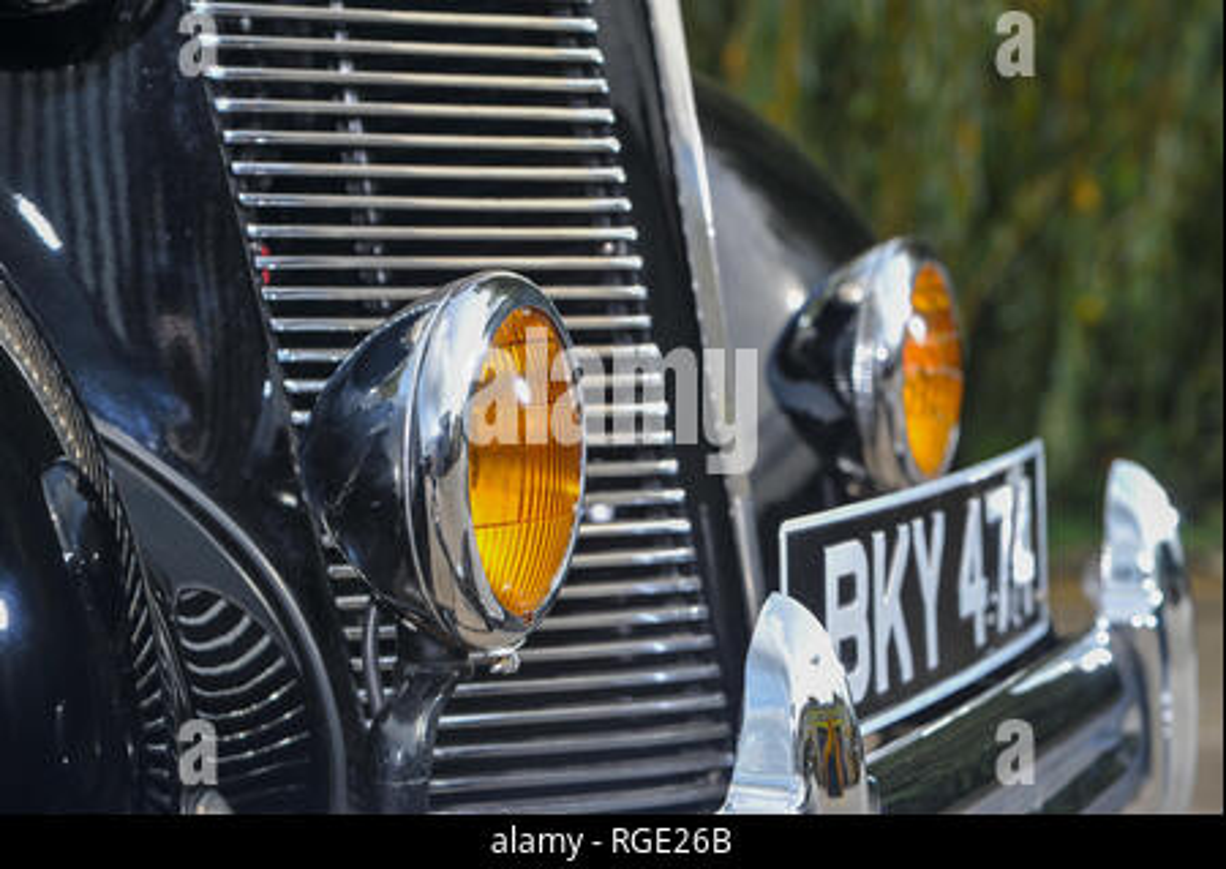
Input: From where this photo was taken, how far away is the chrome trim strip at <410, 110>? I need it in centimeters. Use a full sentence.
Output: The chrome trim strip at <410, 110> has a depth from the camera of 142.3 centimeters.
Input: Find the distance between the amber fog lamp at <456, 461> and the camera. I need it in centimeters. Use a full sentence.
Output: The camera is separated from the amber fog lamp at <456, 461> by 122.3 centimeters.
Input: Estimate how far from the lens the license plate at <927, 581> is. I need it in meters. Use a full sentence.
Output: In camera coordinates, the license plate at <927, 581> has a depth of 1.558 meters.
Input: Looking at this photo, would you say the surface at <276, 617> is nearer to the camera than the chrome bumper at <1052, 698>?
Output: yep
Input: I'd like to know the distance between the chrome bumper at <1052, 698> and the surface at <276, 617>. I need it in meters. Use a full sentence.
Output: From the chrome bumper at <1052, 698> to the surface at <276, 617> it is 0.527 meters.
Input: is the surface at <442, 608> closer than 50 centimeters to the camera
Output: nope
